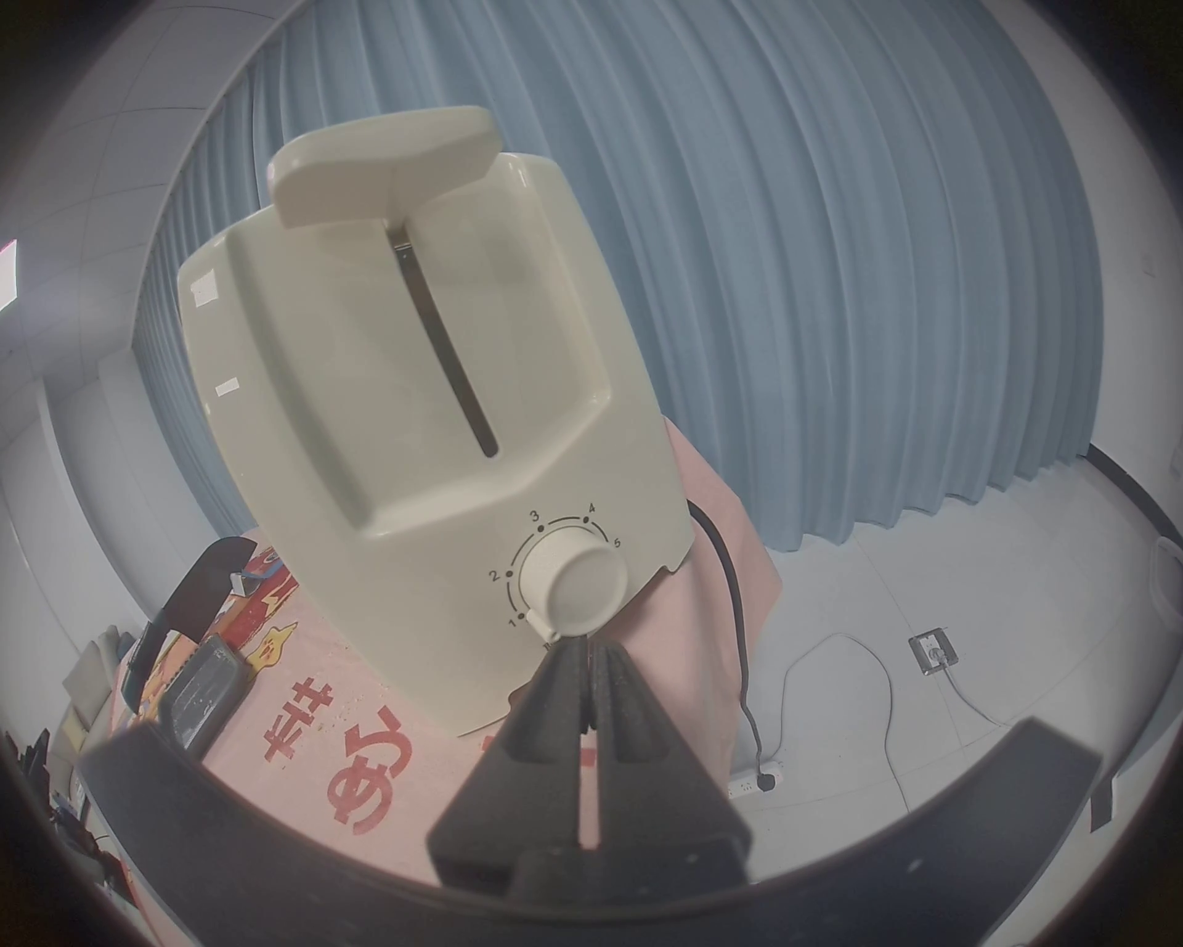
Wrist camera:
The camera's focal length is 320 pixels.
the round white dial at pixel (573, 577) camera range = 8.0 cm
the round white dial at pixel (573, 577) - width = 3.0 cm
